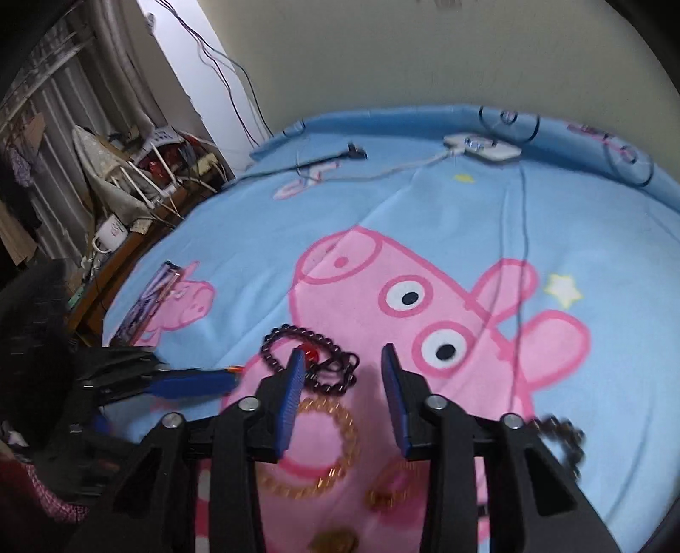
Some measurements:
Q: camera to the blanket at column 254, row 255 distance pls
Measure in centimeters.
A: 25.3
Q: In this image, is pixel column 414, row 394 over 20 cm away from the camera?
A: No.
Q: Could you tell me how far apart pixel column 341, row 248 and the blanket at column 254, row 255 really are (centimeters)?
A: 9.7
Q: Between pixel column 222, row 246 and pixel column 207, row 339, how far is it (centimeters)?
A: 14.1
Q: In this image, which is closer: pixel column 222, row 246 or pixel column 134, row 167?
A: pixel column 222, row 246
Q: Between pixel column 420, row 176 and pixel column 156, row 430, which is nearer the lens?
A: pixel column 156, row 430
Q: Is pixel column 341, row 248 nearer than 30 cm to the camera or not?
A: Yes.
